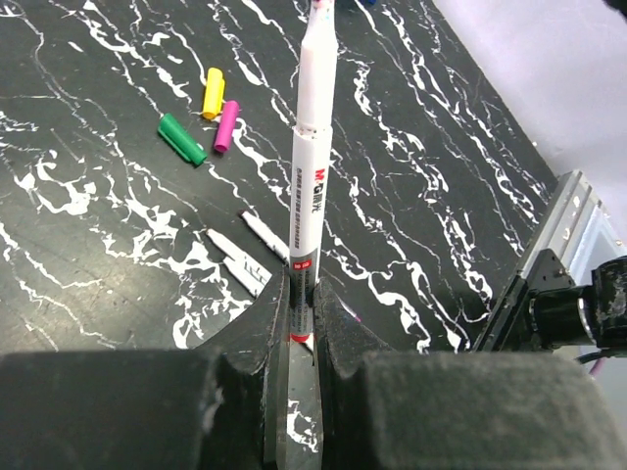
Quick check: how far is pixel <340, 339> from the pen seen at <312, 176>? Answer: 4.2 centimeters.
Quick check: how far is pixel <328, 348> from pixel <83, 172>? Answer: 23.6 centimeters.
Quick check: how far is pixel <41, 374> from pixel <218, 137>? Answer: 27.9 centimeters.
